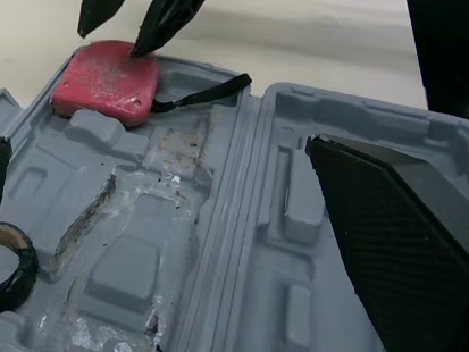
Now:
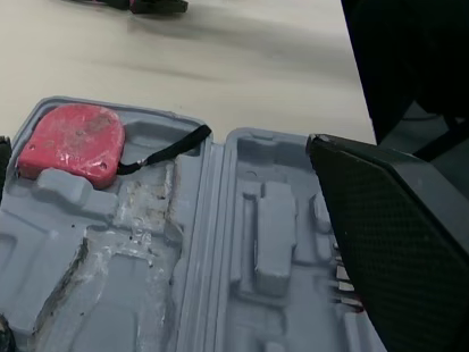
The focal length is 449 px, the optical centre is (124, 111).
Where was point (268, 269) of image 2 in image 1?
[298, 216]
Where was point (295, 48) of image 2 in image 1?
[346, 15]
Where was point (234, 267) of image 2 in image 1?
[263, 212]
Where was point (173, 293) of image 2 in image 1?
[197, 231]
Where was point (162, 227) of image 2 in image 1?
[192, 172]
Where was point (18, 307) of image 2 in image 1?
[43, 230]
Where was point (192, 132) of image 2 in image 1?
[231, 80]
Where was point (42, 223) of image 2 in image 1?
[72, 159]
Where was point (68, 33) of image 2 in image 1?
out of view
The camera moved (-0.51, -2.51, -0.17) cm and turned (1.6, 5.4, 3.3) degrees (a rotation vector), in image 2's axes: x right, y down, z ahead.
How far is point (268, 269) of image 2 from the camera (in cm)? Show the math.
Match in image 1: (298, 216)
Lens distortion: small
With the camera's turn undone = (298, 216) rotated by (-1.6, -5.4, -3.3) degrees = (258, 217)
Disparity in y = 217 − 269 = -52 px
Pixels from centre = 217 − 111 = 106 px
Depth = (focal length × move down − pixels from centre × move ahead) / disparity = (449 × (-2.51) − 106 × (-0.17)) / (-52) = (-1126.99 − (-18.02)) / (-52) = -1108.97 / (-52) = 21.3 cm
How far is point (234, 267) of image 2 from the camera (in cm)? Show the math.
Match in image 1: (263, 212)
Lens distortion: small
With the camera's turn undone = (263, 212) rotated by (-1.6, -5.4, -3.3) degrees = (224, 216)
Disparity in y = 216 − 267 = -51 px
Pixels from centre = 216 − 111 = 105 px
Depth = (focal length × move down − pixels from centre × move ahead) / disparity = (449 × (-2.51) − 105 × (-0.17)) / (-51) = (-1126.99 − (-17.85)) / (-51) = -1109.14 / (-51) = 21.7 cm
